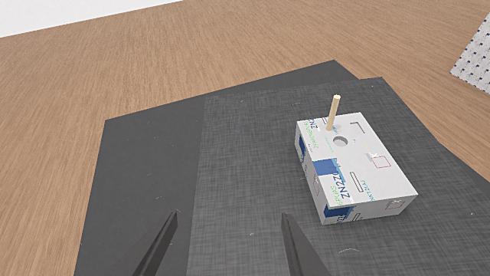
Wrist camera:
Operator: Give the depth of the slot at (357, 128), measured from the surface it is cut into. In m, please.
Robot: About 0.003 m.
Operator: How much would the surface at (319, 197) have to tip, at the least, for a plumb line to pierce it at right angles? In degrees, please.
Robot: About 90°.
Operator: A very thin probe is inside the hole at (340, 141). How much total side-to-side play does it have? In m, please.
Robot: About 0.022 m.
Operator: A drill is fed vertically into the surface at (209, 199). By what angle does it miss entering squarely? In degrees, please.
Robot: About 0°.
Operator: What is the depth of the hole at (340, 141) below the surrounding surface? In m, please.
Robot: About 0.009 m.
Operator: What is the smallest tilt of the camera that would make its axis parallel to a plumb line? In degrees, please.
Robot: About 43°.
